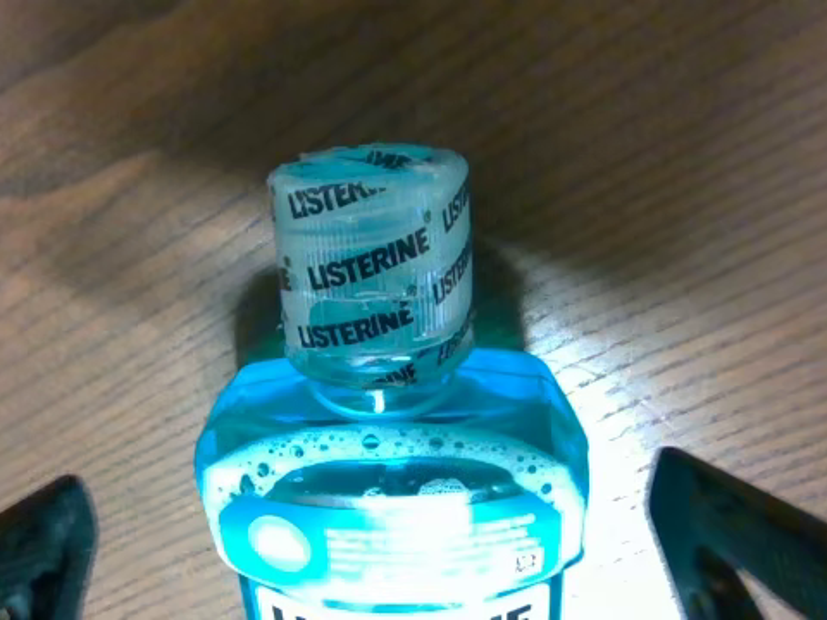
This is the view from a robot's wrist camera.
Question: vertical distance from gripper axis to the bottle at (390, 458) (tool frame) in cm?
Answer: 1.1 cm up.

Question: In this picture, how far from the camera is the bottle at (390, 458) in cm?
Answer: 9.0 cm.

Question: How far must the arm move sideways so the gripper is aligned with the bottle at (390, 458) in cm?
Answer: 0.6 cm right.

